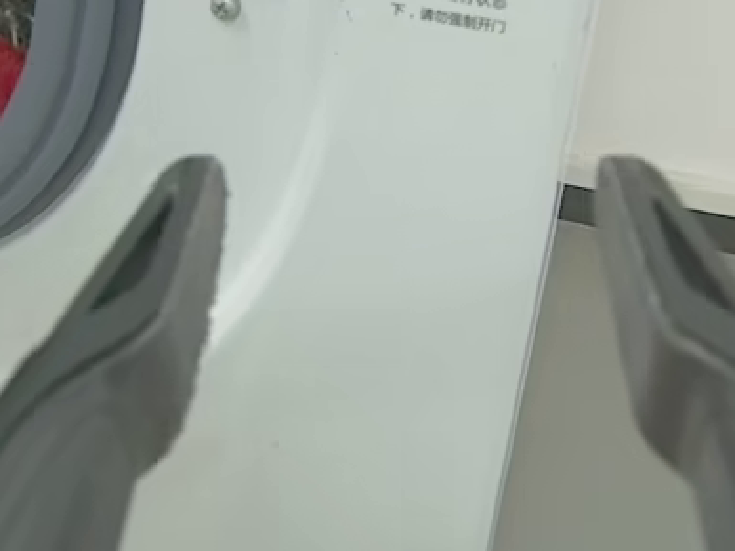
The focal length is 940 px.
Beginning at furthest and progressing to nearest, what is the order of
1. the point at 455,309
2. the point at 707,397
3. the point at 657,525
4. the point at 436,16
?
the point at 657,525
the point at 455,309
the point at 436,16
the point at 707,397

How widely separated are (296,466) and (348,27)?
178mm

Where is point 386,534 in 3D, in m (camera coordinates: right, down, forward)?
(0.007, 0.095, 0.366)

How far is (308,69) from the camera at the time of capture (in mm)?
268

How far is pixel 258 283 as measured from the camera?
0.304 meters

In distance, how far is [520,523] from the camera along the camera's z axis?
0.692 metres

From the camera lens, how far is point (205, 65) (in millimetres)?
283

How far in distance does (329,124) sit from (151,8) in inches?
2.72

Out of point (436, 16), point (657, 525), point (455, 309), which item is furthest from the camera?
point (657, 525)

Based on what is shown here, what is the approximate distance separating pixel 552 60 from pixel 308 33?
0.240ft

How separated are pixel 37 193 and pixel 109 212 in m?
0.027

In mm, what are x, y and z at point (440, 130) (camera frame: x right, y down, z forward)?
(19, -39, 250)

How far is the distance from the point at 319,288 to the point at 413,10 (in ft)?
0.332

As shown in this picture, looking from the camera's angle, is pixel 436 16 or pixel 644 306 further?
pixel 436 16

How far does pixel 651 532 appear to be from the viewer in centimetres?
69.5

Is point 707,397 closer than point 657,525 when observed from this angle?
Yes

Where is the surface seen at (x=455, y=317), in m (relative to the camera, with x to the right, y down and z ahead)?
(0.027, 0.012, 0.290)

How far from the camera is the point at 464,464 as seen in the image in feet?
1.083

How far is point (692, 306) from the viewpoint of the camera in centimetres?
8.6

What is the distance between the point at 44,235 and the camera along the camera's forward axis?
0.351 m

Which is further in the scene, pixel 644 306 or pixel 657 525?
pixel 657 525

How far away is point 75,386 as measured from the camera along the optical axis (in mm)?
82
